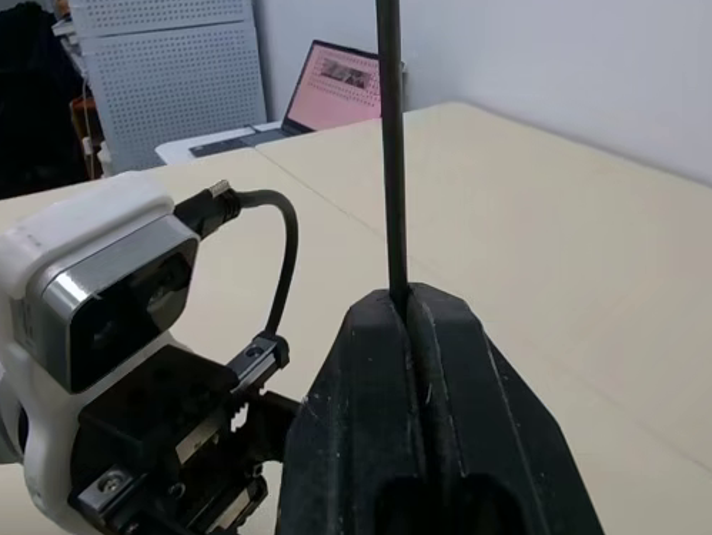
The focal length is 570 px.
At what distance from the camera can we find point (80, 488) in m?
0.152

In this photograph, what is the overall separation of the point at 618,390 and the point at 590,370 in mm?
22

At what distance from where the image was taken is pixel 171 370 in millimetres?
161

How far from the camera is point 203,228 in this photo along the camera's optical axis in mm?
168

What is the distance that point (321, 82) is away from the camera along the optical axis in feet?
3.490

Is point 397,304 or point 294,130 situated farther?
point 294,130

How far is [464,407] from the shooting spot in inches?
2.55

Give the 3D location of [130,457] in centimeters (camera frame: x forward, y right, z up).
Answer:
(13.9, -5.6, -4.7)

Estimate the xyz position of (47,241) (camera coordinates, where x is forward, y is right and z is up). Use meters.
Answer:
(0.122, -0.068, 0.006)

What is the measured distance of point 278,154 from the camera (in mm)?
745

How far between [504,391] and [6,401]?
7.00 inches

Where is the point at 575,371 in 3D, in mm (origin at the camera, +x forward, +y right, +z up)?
(376, 145, -69)

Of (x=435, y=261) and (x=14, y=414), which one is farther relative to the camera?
(x=435, y=261)

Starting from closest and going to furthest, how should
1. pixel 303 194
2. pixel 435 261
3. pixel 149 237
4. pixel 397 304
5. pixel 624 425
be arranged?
pixel 397 304
pixel 149 237
pixel 624 425
pixel 435 261
pixel 303 194

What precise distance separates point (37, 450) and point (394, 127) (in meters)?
0.130

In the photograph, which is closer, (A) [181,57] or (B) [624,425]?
(B) [624,425]

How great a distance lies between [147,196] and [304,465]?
10.1 cm

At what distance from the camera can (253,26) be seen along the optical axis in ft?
4.229

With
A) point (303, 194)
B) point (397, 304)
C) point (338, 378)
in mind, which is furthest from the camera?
point (303, 194)

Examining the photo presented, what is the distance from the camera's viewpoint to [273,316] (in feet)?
0.768

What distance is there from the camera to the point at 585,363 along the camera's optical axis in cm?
38.3

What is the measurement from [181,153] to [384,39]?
107.1 centimetres

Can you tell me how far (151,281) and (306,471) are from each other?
9.0cm
